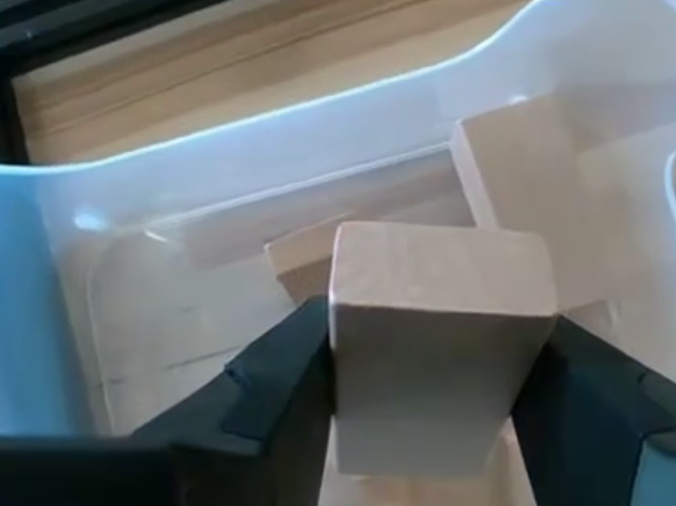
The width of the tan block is 0.029 metres.
